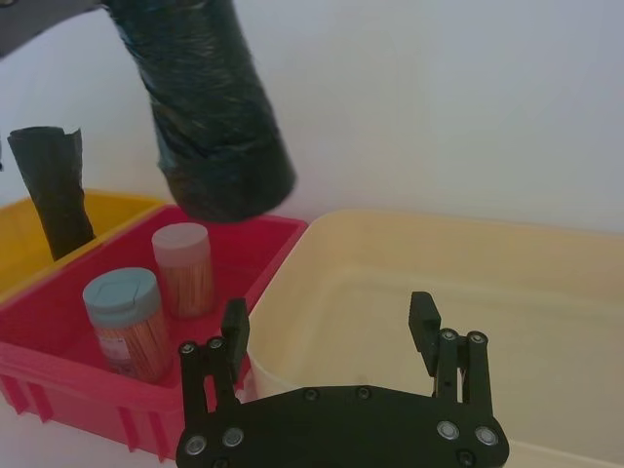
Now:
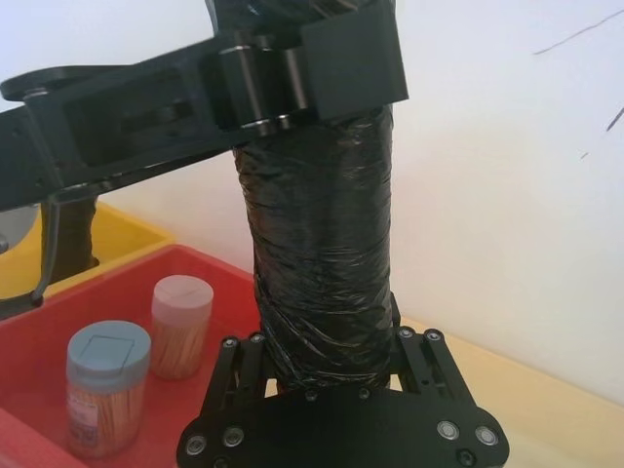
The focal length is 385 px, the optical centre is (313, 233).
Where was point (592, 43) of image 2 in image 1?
out of view
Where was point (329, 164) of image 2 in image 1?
moved
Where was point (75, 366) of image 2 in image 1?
[92, 307]
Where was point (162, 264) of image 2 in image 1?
[158, 225]
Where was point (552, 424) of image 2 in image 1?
[554, 269]
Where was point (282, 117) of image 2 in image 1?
moved
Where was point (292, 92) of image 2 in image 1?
moved
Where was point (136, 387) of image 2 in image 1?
[154, 318]
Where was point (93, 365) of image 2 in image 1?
[108, 303]
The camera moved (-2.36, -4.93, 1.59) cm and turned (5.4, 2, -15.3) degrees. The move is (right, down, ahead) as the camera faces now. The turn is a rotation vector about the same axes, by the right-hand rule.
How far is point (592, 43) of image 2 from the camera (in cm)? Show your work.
Same point in image 1: out of view, so can't triangulate
Estimated depth ≈ 28.3 cm
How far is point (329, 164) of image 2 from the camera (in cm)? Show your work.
Same point in image 1: it moved, so can't triangulate
Estimated depth ≈ 9.5 cm
